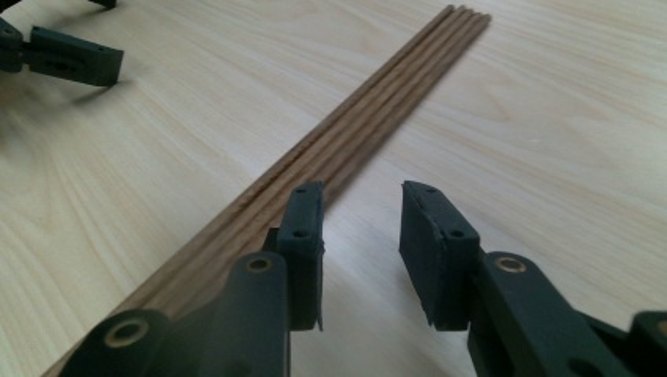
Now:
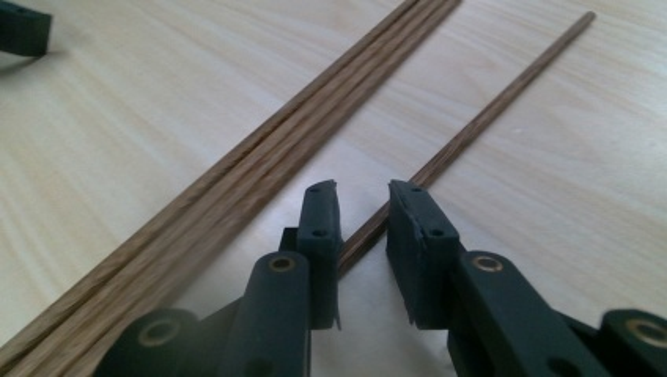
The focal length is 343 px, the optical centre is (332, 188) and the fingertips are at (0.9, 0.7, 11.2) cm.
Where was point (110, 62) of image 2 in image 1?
[167, 88]
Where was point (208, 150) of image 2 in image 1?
[254, 163]
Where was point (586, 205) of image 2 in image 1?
[600, 207]
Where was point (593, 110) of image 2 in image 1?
[607, 120]
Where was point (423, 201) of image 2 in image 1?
[440, 202]
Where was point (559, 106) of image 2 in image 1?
[574, 116]
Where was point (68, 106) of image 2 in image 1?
[134, 127]
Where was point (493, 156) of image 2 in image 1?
[510, 164]
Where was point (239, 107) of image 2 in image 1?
[280, 125]
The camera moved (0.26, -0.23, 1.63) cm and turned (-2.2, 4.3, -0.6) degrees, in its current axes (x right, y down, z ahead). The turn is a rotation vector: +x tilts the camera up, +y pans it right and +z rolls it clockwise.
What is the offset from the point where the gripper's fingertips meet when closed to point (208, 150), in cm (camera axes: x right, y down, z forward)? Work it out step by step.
In image 1: (254, 163)
Lens distortion: small
Without the rotation = (254, 163) rotated by (2.2, -4.3, 0.6) degrees = (226, 148)
Parallax in x = 226 - 208 = 18 px
Pixels from centre = 226 - 332 = -106 px
Depth = (focal length · move right - pixels from centre · move ahead) / parallax = (343 · 0.26 - (-106) · 1.63) / 18 = (89.18 - (-172.78)) / 18 = 261.96 / 18 = 14.6 cm
Right of the camera = (x - centre x) · depth / focal length = (208 - 332) · 14.6 / 343 = -5.3 cm
Down from the camera = (y - centre y) · depth / focal length = (150 - 188) · 14.6 / 343 = -1.6 cm
From the fingertips = (right, down, depth) - fingertips = (-5.3, -1.6, 14.6) - (0.9, 0.7, 11.2) = (-6.2, -2.3, 3.4) cm
Would the fingertips close on that exact spot? no
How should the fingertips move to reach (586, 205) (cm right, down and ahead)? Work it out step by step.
In image 1: (600, 207)
Lens distortion: small
Without the rotation = (600, 207) rotated by (2.2, -4.3, 0.6) degrees = (560, 196)
Parallax in x = 560 - 586 = -26 px
Pixels from centre = 560 - 332 = 228 px
Depth = (focal length · move right - pixels from centre · move ahead) / parallax = (343 · 0.26 - 228 · 1.63) / (-26) = (89.18 - 371.64) / (-26) = -282.46 / (-26) = 10.9 cm
Right of the camera = (x - centre x) · depth / focal length = (586 - 332) · 10.9 / 343 = 8.1 cm
Down from the camera = (y - centre y) · depth / focal length = (205 - 188) · 10.9 / 343 = 0.5 cm
From the fingertips = (right, down, depth) - fingertips = (8.1, 0.5, 10.9) - (0.9, 0.7, 11.2) = (7.2, -0.2, -0.3) cm
Would the fingertips close on that exact spot? no
